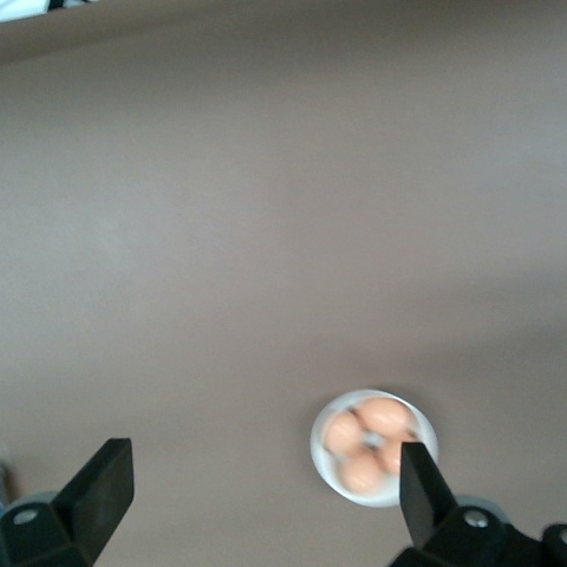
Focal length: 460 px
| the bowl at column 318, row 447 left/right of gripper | Right. |
